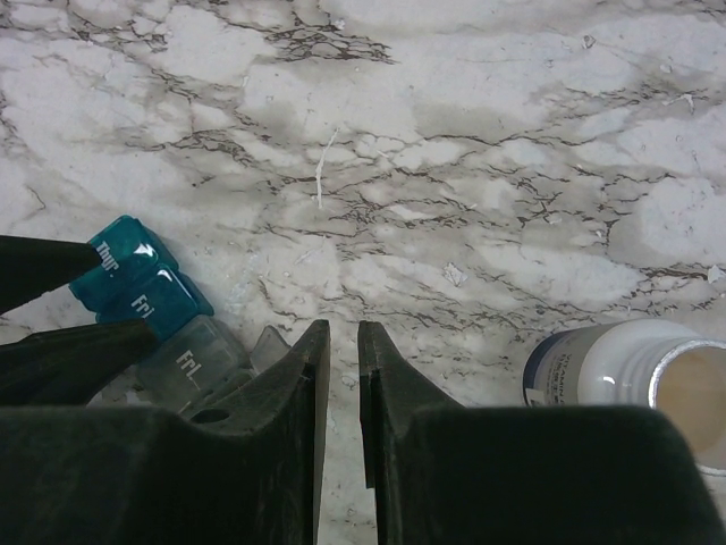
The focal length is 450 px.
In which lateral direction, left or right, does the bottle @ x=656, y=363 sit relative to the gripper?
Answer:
right
